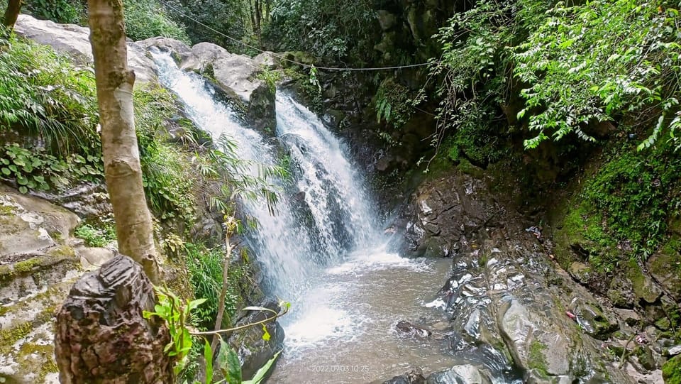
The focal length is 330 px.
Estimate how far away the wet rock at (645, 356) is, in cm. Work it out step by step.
Endpoints: (641, 345), (650, 370)
Real size ~ 27.6 cm
Size in pixels = sqrt((650 - 641)**2 + (370 - 345)**2) = 27 px
Distance from the camera = focal length * real size / size in pixels = 330 * 27.6 / 27 = 337.3 cm
